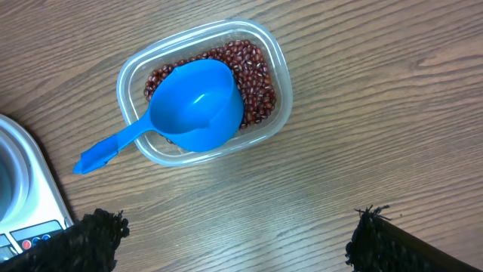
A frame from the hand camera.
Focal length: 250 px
- am i left of the small blue scoop
A) Yes
B) No
- B)
- Would you say the bowl near (178, 47) is left or right of the gripper?
A) right
B) left
- B)
- Left/right offset of the handle near (96, 156) with respect to the end effector?
A) 133 mm right
B) 133 mm left
- B)
- In the approach direction, what's the distance between the fingertips and the bowl near (178, 47)?
A) 169 mm
B) 351 mm
- A)
- My hand camera: how far up or down to the bowl near (178, 47) from my aim?
A) 50 mm down
B) 50 mm up
- B)
- What's the forward offset of the handle near (96, 156) from the fingertips along the tool axis?
A) 55 mm
B) 82 mm
C) 123 mm
D) 37 mm
- C)
- Would a 270 mm advance of the TCP along its approach vector fall short of the small blue scoop?
A) No
B) Yes
- A)
